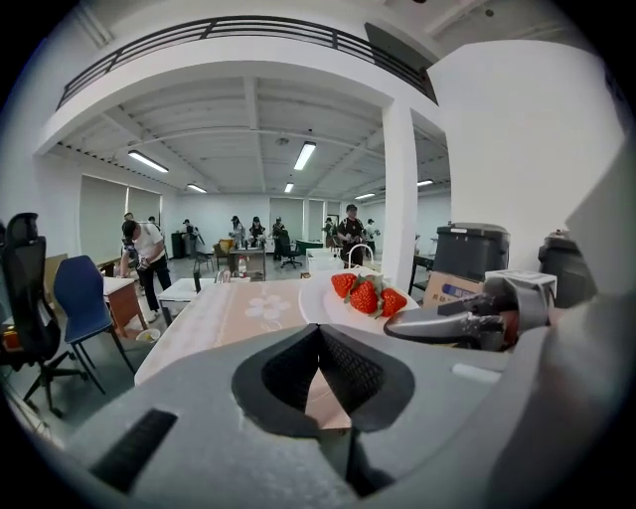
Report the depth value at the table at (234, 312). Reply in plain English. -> The estimated depth of the table at (234, 312) from the camera is 0.50 m.
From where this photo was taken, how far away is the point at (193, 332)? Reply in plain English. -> The estimated depth of the point at (193, 332) from the camera is 0.35 m.
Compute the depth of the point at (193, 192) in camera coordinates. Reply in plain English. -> The z-distance from the camera to the point at (193, 192) is 4.28 m.
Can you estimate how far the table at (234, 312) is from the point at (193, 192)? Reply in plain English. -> The distance of the point at (193, 192) from the table at (234, 312) is about 6.15 m.
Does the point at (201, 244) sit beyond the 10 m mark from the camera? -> No.
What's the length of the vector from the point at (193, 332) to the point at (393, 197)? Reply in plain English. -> The point at (193, 332) and the point at (393, 197) are 1.68 m apart.
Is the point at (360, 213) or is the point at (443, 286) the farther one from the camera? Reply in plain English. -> Given the point at (360, 213) and the point at (443, 286), the farther one from the lens is the point at (360, 213).
